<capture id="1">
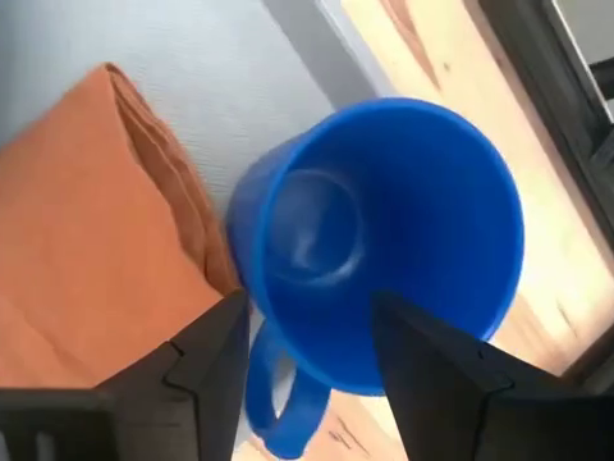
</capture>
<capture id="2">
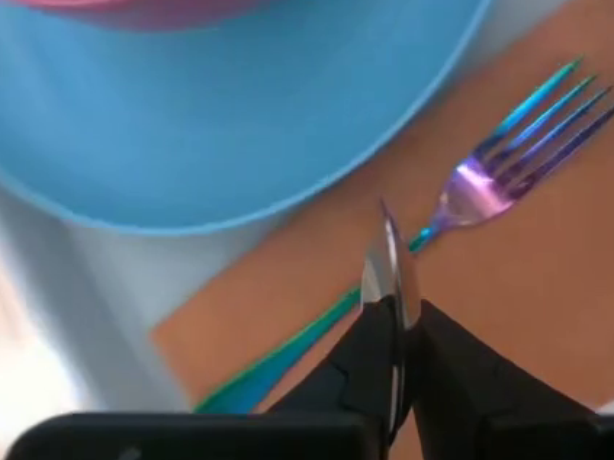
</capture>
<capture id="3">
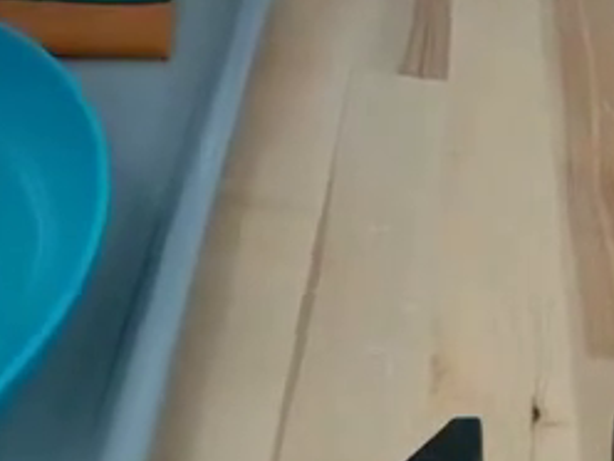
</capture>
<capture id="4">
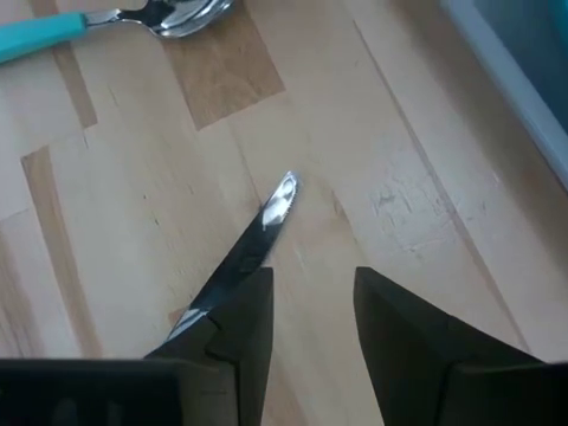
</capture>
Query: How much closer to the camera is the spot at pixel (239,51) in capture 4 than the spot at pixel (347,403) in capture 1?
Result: 0.037 meters.
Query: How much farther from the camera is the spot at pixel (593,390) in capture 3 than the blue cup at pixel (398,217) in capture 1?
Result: 0.068 meters.
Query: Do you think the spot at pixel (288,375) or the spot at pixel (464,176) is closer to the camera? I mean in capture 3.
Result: The spot at pixel (288,375).
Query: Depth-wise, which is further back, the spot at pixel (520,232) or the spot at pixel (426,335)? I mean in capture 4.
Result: The spot at pixel (520,232).
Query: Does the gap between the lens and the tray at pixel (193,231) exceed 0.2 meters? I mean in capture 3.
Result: Yes.
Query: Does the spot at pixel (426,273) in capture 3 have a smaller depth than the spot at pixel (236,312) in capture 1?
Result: No.
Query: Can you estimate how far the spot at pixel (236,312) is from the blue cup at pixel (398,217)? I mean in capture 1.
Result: ~0.107 meters.
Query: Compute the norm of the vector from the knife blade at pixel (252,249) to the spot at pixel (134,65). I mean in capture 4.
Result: ~0.113 meters.
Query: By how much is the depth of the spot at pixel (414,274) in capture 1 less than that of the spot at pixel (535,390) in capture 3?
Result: 0.078 meters.
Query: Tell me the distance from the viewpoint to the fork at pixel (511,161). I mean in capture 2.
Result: ~0.165 meters.
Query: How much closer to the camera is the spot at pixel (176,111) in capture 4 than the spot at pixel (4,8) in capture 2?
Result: 0.041 meters.
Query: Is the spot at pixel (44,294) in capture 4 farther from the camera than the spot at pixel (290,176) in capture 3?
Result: No.
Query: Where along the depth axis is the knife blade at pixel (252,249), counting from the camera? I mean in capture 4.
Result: ~0.170 meters.
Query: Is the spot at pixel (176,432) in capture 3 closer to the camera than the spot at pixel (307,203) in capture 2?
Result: No.
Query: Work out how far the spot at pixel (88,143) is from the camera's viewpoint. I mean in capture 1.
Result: ~0.166 meters.
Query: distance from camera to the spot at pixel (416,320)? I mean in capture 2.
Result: ~0.092 meters.
